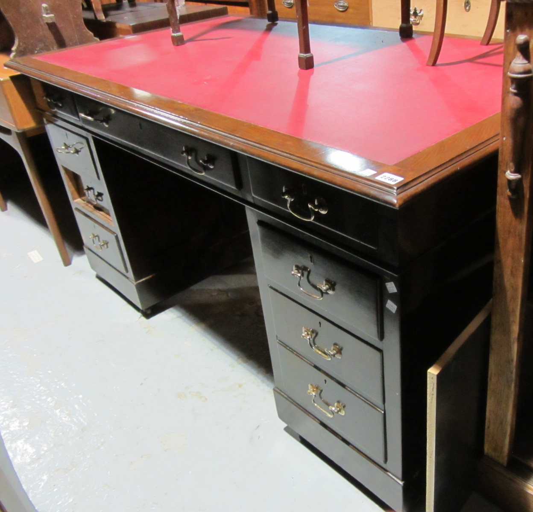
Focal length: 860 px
The brass drawer handle at column 311, row 206 and the desk drawer at column 163, row 144: which is further from the camera?
the desk drawer
How wide must the gripper open to fit around the table leg at column 40, row 193? I need it in m.
0.04m
Can you see whether the red leather desk top or the table leg at column 40, row 193 is farther from the camera?
the table leg
What's the overall length of the red leather desk top? I need it in m.
1.32m
